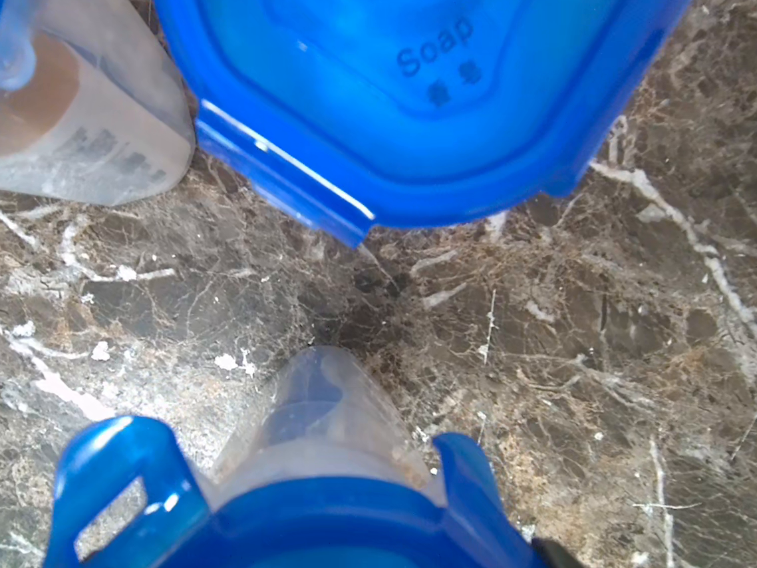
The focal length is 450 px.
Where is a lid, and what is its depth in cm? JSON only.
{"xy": [412, 66], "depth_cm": 7.2}
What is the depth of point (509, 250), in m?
0.219
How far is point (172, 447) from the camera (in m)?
0.075
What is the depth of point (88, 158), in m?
0.140
